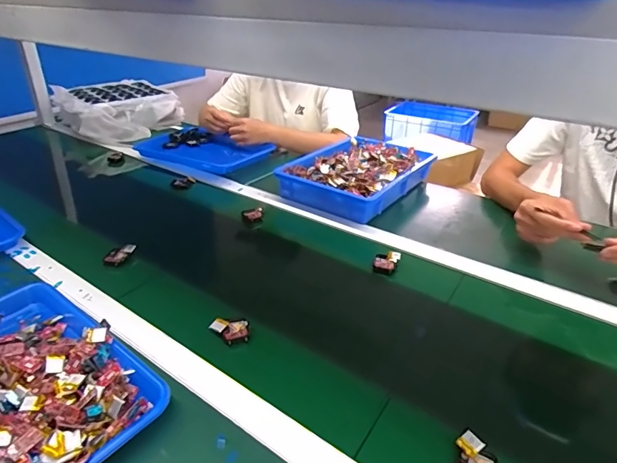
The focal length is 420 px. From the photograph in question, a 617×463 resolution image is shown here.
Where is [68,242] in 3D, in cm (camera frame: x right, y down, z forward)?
(-82.4, 3.8, 140.7)

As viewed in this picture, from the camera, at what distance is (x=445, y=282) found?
2.398ft

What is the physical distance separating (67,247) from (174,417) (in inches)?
46.55

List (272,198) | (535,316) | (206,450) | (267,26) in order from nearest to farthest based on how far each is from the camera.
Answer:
(267,26), (206,450), (535,316), (272,198)

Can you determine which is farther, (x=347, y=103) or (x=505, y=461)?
(x=347, y=103)

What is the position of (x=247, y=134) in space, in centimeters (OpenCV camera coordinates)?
(-16.3, -25.9, 110.7)

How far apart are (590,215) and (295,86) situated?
0.806m

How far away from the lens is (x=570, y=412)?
926mm

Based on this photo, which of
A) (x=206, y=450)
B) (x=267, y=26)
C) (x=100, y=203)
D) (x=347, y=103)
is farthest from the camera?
(x=100, y=203)

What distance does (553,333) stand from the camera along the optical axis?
75.8 cm

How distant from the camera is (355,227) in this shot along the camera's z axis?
0.835 meters

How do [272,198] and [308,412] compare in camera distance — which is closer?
[308,412]

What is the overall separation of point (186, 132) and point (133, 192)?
0.407 metres

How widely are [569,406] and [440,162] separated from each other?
1.708 meters

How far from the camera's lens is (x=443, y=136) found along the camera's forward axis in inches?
105.81

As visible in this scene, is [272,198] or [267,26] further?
[272,198]

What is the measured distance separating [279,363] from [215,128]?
2.617 ft

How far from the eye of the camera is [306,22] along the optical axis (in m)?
0.266

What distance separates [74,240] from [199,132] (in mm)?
627

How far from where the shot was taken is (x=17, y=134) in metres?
1.375

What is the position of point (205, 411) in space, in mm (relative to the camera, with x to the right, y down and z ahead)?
(-115, 198, 471)

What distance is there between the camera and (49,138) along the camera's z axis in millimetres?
1345

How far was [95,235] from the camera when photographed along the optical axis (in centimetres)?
148.3
